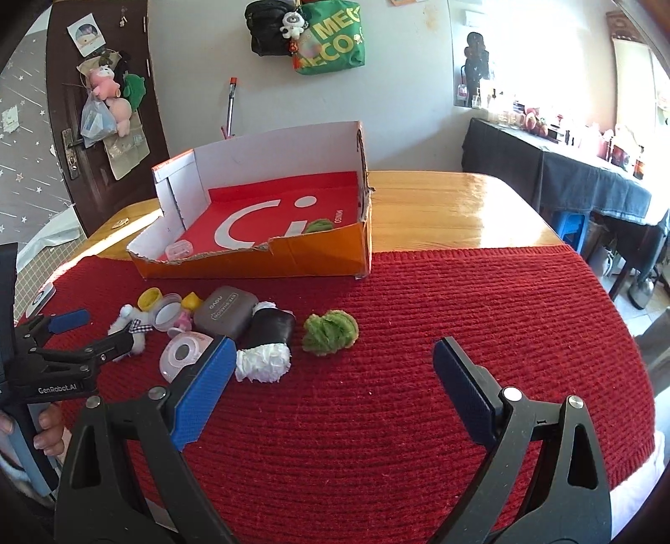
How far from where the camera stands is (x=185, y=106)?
115.4cm

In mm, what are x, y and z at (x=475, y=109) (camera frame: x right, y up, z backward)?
(734, 816, -1005)

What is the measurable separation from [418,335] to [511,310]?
0.09 metres

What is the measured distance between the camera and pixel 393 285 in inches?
8.55

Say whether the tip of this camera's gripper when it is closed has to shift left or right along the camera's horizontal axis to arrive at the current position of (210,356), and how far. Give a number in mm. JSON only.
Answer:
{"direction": "left", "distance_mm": 49}

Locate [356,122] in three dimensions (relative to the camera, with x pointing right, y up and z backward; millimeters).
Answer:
(32, 201, -319)

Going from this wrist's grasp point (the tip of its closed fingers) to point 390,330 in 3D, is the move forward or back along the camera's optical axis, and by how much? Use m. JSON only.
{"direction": "forward", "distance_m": 0.052}

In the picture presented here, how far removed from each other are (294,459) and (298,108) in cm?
140.1

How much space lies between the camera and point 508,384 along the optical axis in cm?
13.0

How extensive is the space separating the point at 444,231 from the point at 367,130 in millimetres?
1120

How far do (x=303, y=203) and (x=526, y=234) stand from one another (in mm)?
315

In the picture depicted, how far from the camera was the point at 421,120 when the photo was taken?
111.0 centimetres

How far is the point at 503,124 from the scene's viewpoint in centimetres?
88.8

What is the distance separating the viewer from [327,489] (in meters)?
0.10

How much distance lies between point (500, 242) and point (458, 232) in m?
0.06

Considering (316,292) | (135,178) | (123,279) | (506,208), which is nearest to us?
(316,292)

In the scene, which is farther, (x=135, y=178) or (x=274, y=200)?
(x=135, y=178)

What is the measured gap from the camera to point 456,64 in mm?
874

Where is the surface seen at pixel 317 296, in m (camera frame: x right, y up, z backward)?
(-0.014, -0.025, -0.216)

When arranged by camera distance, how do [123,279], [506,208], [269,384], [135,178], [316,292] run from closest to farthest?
[269,384], [316,292], [123,279], [506,208], [135,178]

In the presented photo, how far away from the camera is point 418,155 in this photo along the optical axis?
123.3cm

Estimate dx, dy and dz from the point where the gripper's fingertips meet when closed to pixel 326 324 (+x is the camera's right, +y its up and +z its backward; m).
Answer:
(-0.006, 0.000, -0.034)

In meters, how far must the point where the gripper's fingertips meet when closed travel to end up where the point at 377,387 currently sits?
0.05

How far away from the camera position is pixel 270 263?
0.703 ft

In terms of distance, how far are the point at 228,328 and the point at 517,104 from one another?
144.6 cm

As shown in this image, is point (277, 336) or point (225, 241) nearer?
point (277, 336)

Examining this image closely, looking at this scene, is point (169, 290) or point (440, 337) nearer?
point (440, 337)
